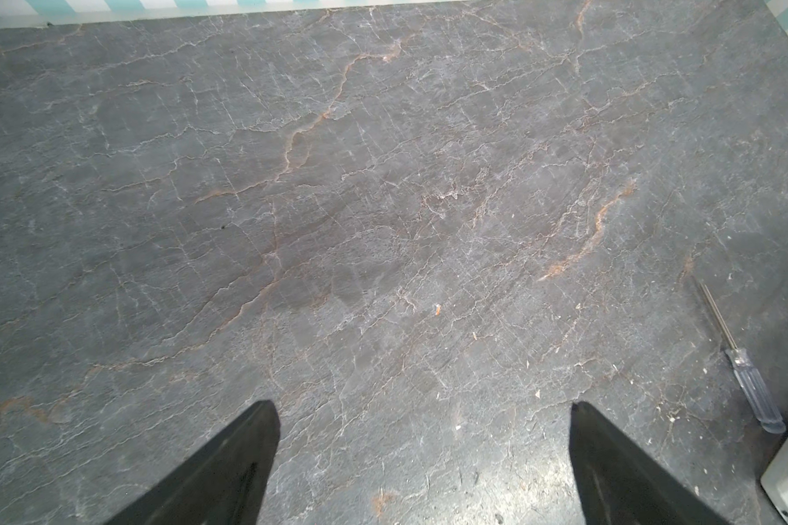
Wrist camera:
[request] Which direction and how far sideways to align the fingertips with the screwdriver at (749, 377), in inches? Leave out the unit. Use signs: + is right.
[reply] 13.3
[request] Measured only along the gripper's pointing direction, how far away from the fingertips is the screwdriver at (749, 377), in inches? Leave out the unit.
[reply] 5.9
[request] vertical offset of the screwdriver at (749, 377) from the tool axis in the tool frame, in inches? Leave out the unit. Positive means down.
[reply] 6.0
